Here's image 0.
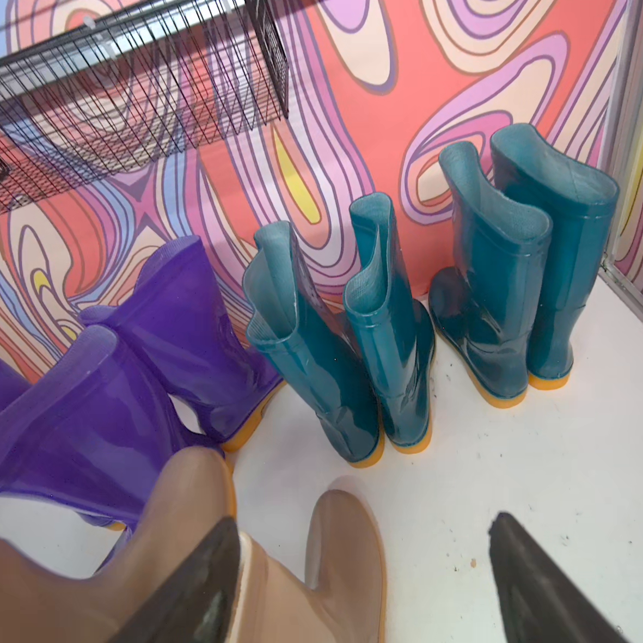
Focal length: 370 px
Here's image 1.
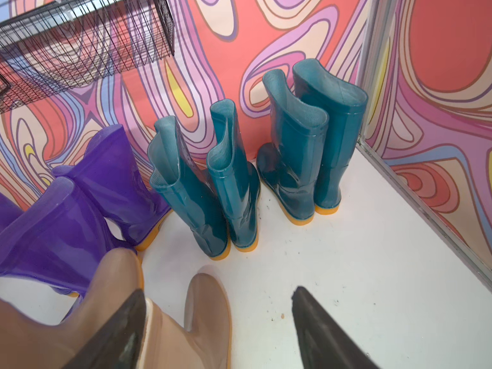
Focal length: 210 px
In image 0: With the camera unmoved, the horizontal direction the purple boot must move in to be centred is right.
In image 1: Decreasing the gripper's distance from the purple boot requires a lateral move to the left.
